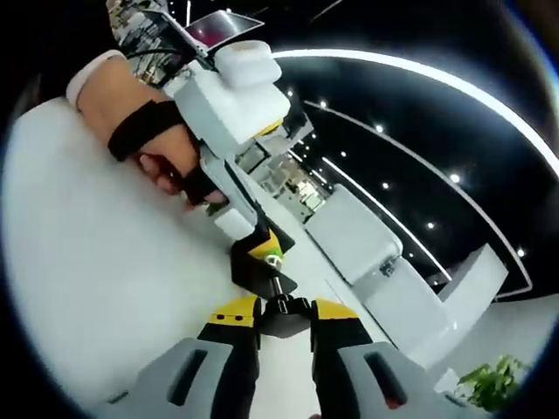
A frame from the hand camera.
### Give the depth of the surface at [427, 159] relative to the camera. Give it in meters. No need to be exact.
2.38 metres.

### How far would I have to move to get from the knob @ [285, 317] to the surface at [302, 121] in a straight line in meters? No need to be exact.
2.18 metres.

### The surface at [210, 326] is less than 0.2 metres from camera, true? True or false?
True.

